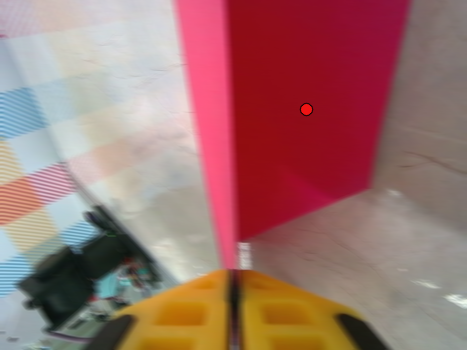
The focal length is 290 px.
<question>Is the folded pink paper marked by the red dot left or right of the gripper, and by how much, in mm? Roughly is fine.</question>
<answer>18 right</answer>
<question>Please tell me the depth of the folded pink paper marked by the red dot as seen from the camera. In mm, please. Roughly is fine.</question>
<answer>72</answer>
